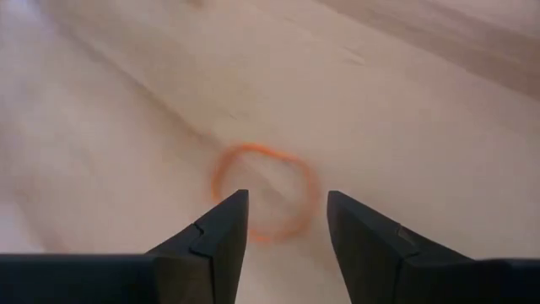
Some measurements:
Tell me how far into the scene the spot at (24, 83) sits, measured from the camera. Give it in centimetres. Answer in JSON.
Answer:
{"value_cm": 25.4}
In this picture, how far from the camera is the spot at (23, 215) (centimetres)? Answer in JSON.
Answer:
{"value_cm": 21.8}
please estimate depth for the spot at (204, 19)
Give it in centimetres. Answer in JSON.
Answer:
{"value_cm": 20.4}
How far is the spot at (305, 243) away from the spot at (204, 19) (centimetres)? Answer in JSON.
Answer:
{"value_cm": 17.3}
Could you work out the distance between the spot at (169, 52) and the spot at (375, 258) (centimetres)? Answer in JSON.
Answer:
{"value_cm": 20.1}
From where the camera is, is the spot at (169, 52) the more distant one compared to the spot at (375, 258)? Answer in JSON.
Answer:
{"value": true}
